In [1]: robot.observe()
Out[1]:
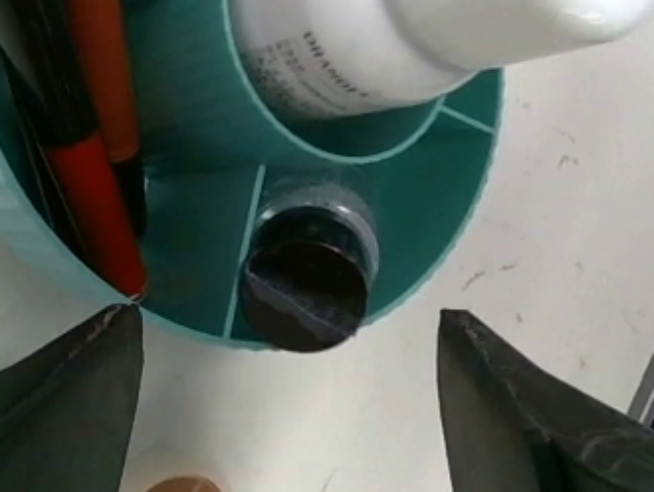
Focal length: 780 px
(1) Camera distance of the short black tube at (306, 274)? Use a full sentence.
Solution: Judging by eye, the short black tube at (306, 274) is 6.9 in from the camera.
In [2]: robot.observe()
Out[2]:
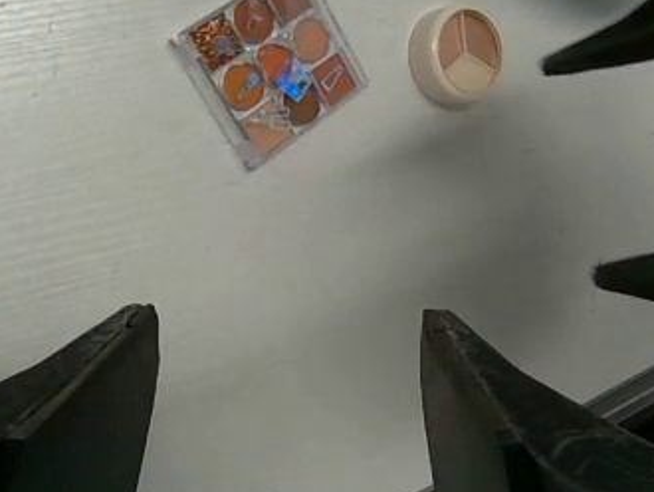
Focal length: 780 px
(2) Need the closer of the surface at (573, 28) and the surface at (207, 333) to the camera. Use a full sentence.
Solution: Measured from the camera, the closer of the surface at (573, 28) and the surface at (207, 333) is the surface at (207, 333).
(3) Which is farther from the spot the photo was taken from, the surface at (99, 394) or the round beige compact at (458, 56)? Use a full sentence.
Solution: Measured from the camera, the farther of the surface at (99, 394) and the round beige compact at (458, 56) is the round beige compact at (458, 56).
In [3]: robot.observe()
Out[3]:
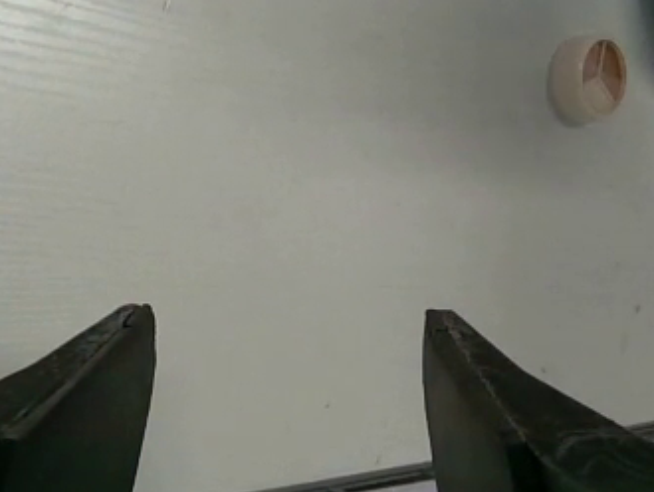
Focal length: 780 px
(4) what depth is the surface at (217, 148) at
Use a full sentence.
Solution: The range from the camera to the surface at (217, 148) is 12.5 in.
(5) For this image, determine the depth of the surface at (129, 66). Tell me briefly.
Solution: The depth of the surface at (129, 66) is 11.5 in.
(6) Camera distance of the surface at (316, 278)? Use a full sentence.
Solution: The surface at (316, 278) has a depth from the camera of 13.9 in.
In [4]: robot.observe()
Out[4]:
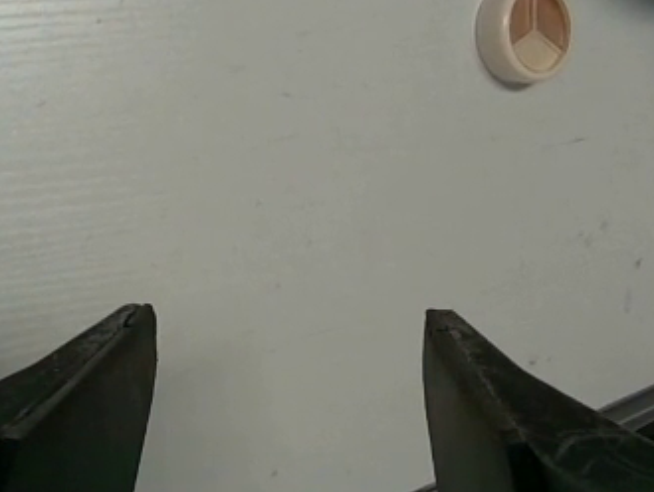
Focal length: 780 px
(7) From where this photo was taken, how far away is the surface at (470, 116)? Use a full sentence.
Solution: Measured from the camera, the surface at (470, 116) is 14.7 in away.
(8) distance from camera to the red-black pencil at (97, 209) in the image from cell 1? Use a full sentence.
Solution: The range from the camera to the red-black pencil at (97, 209) in the image from cell 1 is 7.1 in.
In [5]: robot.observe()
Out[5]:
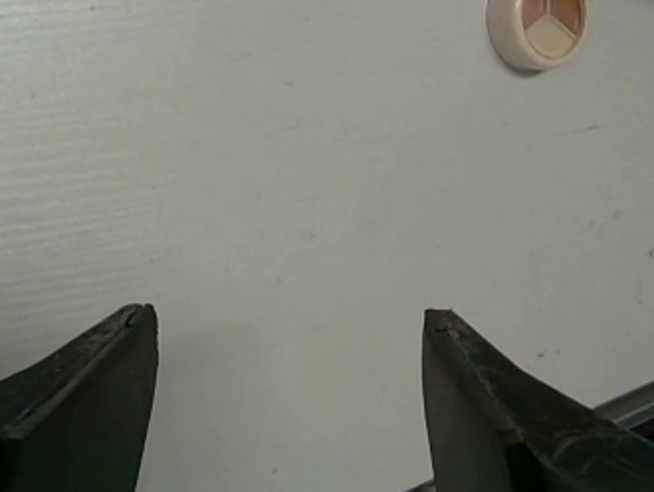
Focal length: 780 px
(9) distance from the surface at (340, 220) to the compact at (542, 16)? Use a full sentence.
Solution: Taking depth into account, the surface at (340, 220) and the compact at (542, 16) are 5.2 in apart.
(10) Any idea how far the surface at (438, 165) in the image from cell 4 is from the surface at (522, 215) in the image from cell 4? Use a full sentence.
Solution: The segment joining the surface at (438, 165) in the image from cell 4 and the surface at (522, 215) in the image from cell 4 has a length of 2.4 in.
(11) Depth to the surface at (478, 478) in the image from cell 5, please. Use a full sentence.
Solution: Along the camera's viewing axis, the surface at (478, 478) in the image from cell 5 is 3.8 in out.
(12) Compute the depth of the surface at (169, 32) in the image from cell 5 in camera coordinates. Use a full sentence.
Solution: The range from the camera to the surface at (169, 32) in the image from cell 5 is 11.1 in.
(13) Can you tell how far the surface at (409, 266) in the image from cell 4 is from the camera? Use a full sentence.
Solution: The surface at (409, 266) in the image from cell 4 has a depth from the camera of 14.4 in.
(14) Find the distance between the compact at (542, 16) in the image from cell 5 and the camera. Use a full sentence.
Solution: The scene depth at the compact at (542, 16) in the image from cell 5 is 13.9 in.
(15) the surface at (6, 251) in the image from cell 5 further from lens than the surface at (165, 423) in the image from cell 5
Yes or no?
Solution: no
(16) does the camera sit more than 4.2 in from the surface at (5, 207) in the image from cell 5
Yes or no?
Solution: yes
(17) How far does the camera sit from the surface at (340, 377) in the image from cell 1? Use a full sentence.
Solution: The image puts the surface at (340, 377) in the image from cell 1 at a depth of 12.4 in.
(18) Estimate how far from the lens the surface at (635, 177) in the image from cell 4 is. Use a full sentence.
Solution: In camera coordinates, the surface at (635, 177) in the image from cell 4 has a depth of 17.5 in.
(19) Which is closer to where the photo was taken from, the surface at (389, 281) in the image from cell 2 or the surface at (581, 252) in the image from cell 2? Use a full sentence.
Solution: For the surface at (389, 281) in the image from cell 2 versus the surface at (581, 252) in the image from cell 2, closer to the camera is the surface at (389, 281) in the image from cell 2.
